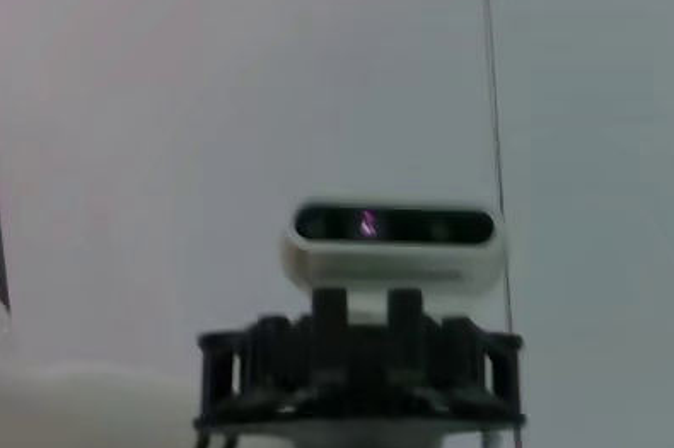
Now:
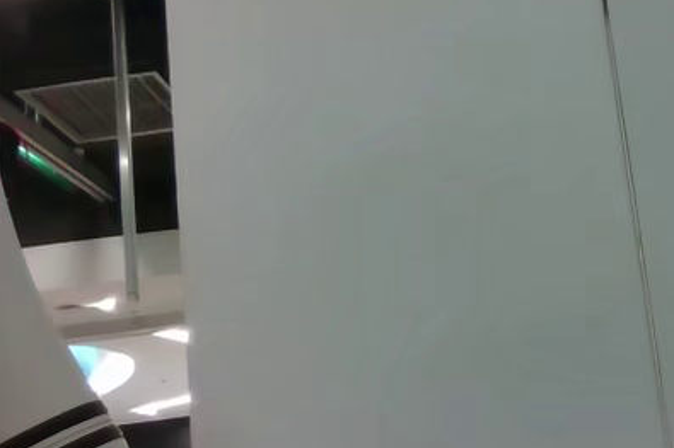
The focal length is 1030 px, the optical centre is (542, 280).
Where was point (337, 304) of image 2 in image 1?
[149, 7]
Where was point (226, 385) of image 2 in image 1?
[26, 88]
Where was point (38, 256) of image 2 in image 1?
out of view
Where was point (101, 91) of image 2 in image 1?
out of view
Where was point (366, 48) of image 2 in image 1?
out of view
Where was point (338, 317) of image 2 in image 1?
[152, 22]
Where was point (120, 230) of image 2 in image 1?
out of view
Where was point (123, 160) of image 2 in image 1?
out of view
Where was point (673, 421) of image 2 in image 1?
[501, 155]
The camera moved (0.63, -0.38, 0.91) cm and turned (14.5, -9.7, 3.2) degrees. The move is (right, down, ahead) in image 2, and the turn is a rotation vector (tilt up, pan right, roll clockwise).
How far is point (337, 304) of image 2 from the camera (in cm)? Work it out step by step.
In image 1: (149, 7)
Lens distortion: small
Without the rotation = (149, 7) rotated by (-14.5, 9.7, -3.2) degrees = (341, 296)
Shift in y = 296 - 304 = -8 px, too small to triangulate
Depth by eye ≈ 87.8 cm
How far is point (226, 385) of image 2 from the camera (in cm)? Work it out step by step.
In image 1: (26, 88)
Lens distortion: too large to triangulate
Depth by eye ≈ 87.8 cm
